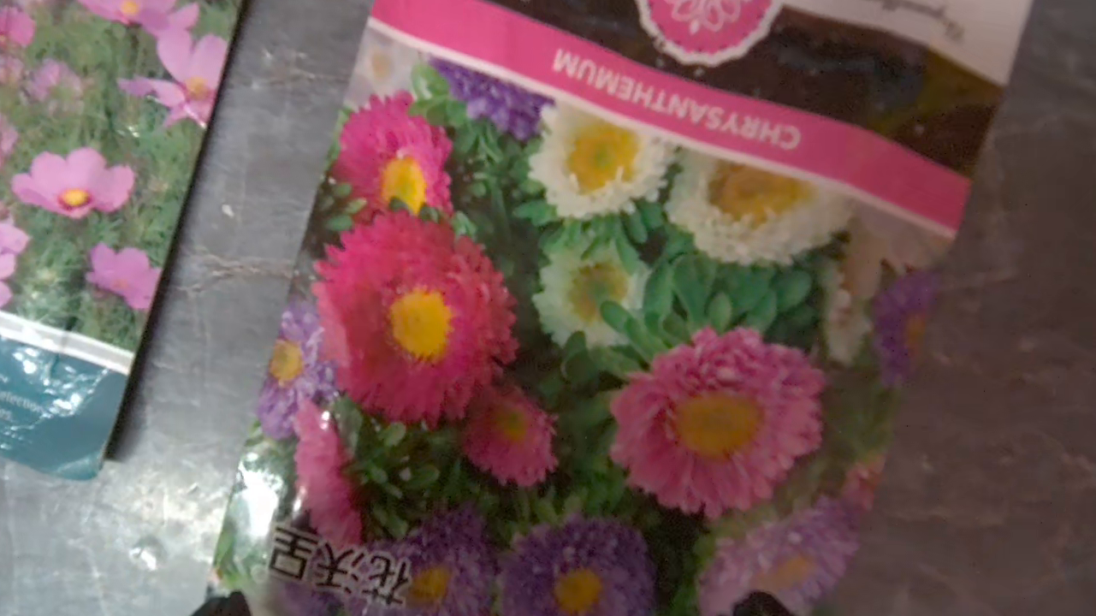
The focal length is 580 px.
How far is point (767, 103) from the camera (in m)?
0.103
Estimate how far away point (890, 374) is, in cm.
10.5
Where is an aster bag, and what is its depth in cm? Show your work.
Position in the image: (687, 56)
Endpoints: (340, 123), (926, 312)
Size in pixels = sqrt((926 - 340)^2 + (312 - 123)^2) = 616 px
Physical size: about 11.1 cm
Distance from the camera = focal length * physical size / size in pixels = 580 * 11.1 / 616 = 10.5 cm
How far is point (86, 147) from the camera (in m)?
0.102
